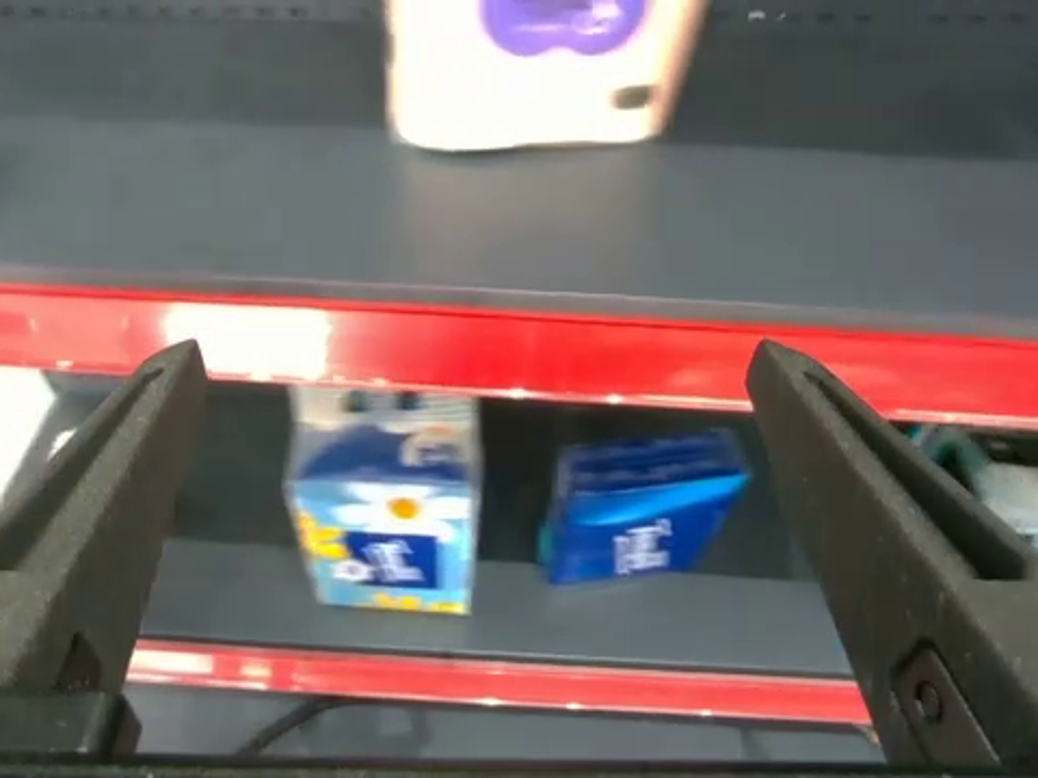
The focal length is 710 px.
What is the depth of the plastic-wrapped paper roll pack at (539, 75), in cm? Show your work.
Physical size ≈ 15.9 cm
Edge pixels: (390, 75), (684, 75)
Size in the image = 684 − 390 = 294 px
Distance from the camera = focal length × physical size / size in the image = 710 × 15.9 / 294 = 38.4 cm
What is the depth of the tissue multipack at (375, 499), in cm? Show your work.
Physical size ≈ 13.8 cm
Edge pixels: (288, 493), (475, 506)
Size in the image = √((475 − 288)² + (506 − 493)²) = 187 px
Distance from the camera = focal length × physical size / size in the image = 710 × 13.8 / 187 = 52.4 cm
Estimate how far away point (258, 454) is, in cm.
77.6
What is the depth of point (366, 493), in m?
0.516
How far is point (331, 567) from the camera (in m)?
0.597
